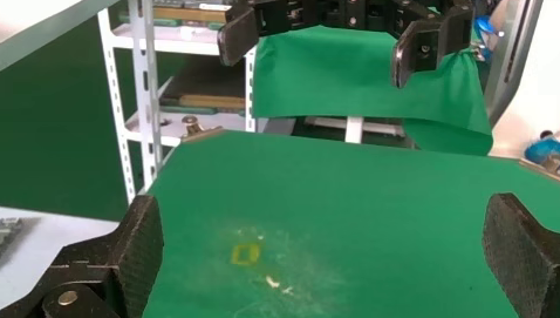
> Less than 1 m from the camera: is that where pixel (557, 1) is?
No
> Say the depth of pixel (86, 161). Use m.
2.252 m
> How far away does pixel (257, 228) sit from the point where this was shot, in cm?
65.3 cm
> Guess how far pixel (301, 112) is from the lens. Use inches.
61.7 in
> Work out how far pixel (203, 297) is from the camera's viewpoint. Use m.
0.546 m
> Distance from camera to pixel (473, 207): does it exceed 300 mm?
Yes
